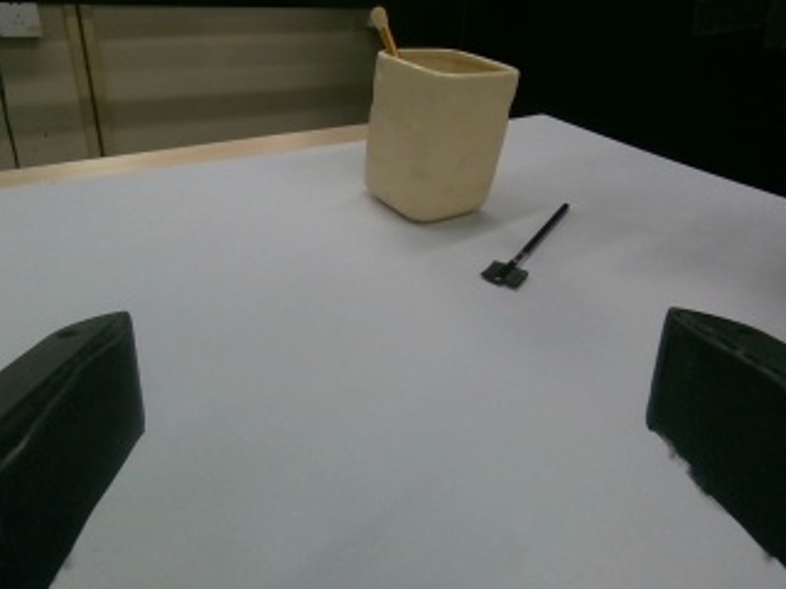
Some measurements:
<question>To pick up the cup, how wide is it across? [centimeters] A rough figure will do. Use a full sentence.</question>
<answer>The width of the cup is 10 centimeters.</answer>
